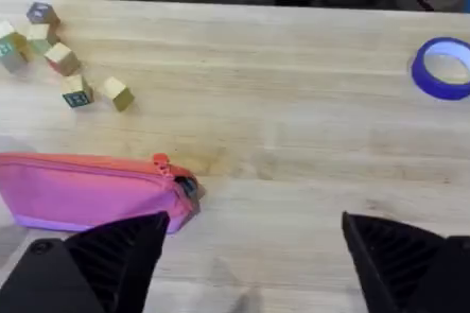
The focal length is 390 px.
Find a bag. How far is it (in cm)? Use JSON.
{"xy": [69, 192], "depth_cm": 42.2}
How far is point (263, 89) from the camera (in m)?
0.564
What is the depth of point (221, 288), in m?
0.449
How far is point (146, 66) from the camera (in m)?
0.585
